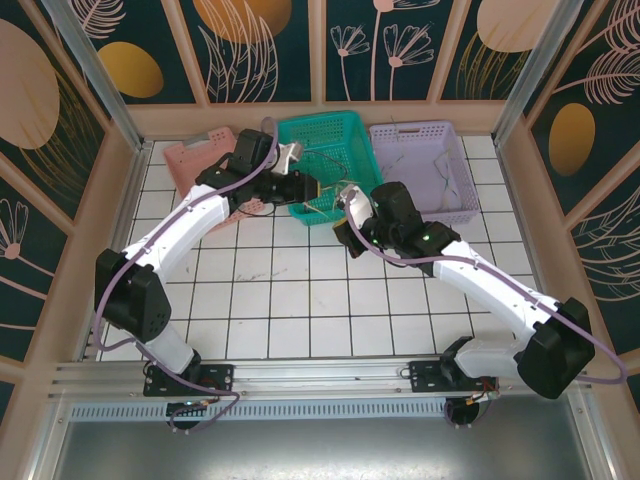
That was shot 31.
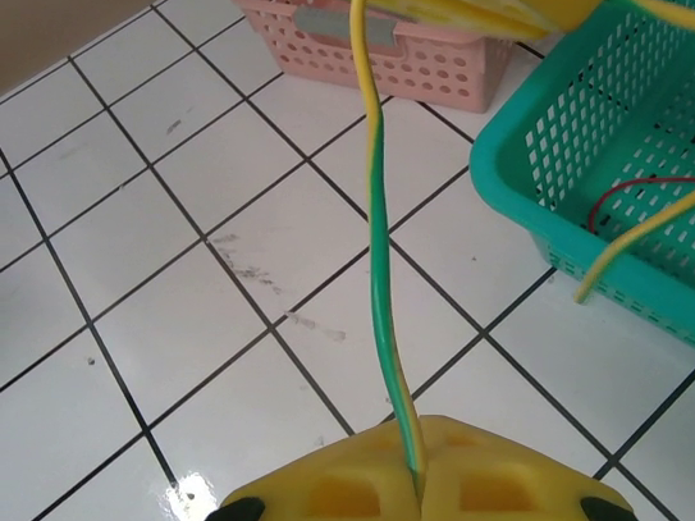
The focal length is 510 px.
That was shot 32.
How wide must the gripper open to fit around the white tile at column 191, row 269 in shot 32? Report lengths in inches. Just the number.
3.7
